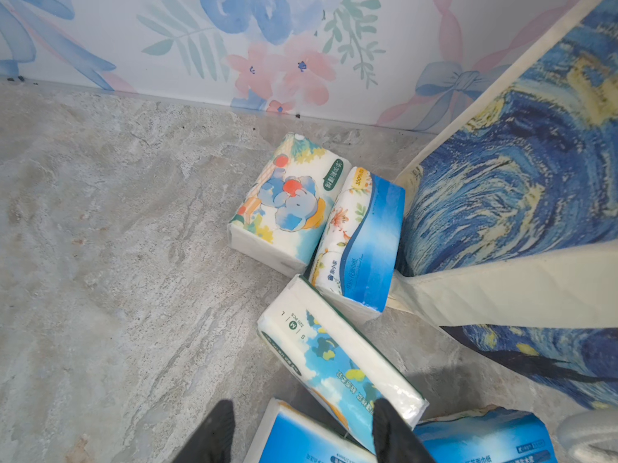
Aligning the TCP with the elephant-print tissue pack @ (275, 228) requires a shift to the left.
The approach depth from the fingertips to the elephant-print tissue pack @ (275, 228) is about 20.0 cm.
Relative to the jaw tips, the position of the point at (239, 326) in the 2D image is higher.
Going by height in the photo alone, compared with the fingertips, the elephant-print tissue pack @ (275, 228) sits higher.
